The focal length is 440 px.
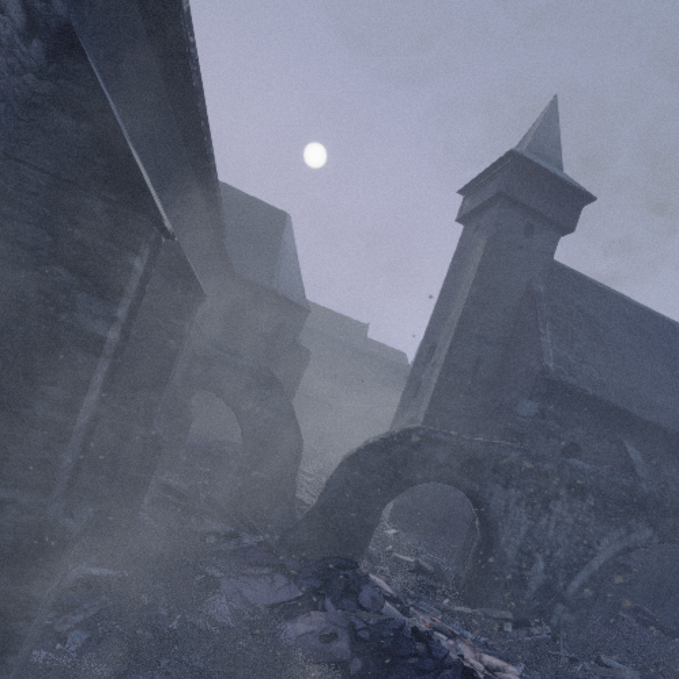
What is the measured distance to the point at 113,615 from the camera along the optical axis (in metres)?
5.69

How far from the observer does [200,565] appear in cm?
790

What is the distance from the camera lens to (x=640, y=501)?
34.6 ft

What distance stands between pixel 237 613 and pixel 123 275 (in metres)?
5.52

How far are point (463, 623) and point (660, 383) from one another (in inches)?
545

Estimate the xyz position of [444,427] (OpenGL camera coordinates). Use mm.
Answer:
(4122, -3496, -16569)

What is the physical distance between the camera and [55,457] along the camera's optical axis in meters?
3.80

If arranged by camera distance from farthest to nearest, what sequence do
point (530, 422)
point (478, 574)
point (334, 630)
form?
point (530, 422) → point (478, 574) → point (334, 630)

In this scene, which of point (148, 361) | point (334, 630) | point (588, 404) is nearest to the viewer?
point (334, 630)

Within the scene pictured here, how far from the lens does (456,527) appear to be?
51.4 feet

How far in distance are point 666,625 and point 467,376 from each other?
11176 millimetres

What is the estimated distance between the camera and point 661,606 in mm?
15287

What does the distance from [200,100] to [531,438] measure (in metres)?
13.8

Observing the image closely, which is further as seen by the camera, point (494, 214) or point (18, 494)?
point (494, 214)

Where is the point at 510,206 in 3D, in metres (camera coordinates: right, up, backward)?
(7.02, 5.36, -17.75)

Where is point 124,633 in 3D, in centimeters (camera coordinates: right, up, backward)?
(-281, -387, -562)

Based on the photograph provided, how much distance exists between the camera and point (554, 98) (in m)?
20.4

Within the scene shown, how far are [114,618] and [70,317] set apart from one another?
4263mm

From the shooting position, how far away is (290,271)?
76.5ft

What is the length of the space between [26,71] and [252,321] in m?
17.9

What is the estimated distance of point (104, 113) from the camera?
394cm

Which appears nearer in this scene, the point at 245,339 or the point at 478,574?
the point at 478,574

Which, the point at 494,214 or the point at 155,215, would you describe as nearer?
the point at 155,215
